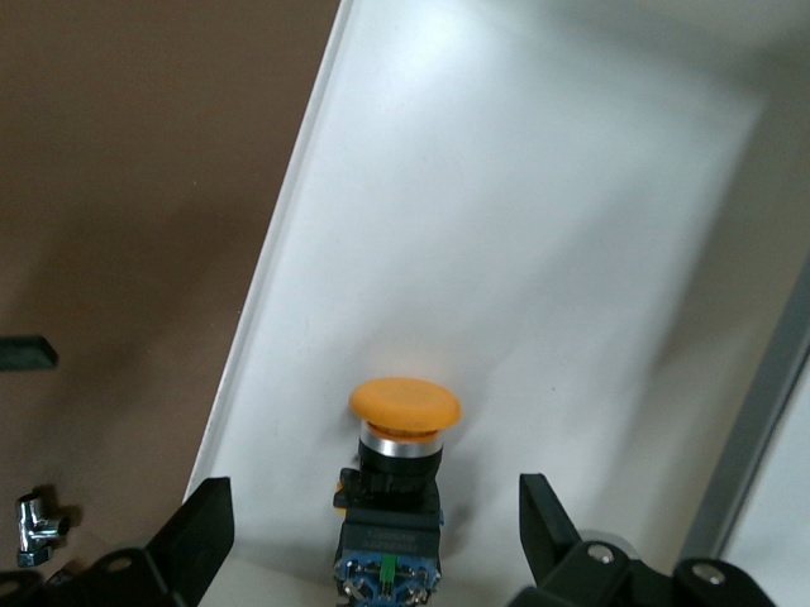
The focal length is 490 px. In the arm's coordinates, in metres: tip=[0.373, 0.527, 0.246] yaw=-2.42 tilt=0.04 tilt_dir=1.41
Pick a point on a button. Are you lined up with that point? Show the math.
Button: pixel (375, 541)
Where the gripper would land: (376, 477)
Error right in the picture ≈ -0.001 m
Error up in the picture ≈ -0.023 m
Picture right, in the arm's axes = (cos(yaw), sin(yaw)) = (cos(-2.42), sin(-2.42)) = (-0.751, -0.661)
Picture up, in the arm's axes = (-sin(yaw), cos(yaw)) = (0.661, -0.751)
Move = error right * picture right + error up * picture up = -0.001 * (-0.751, -0.661) + (-0.023) * (0.661, -0.751) = (-0.014, 0.018) m
Target = tip + move = (0.373, 0.527) + (-0.014, 0.018) = (0.359, 0.545) m
Distance to move = sqrt((-0.014)^2 + 0.018^2) = 0.023 m
Lined up (within 0.02 m)? 0.023 >= 0.02, so no
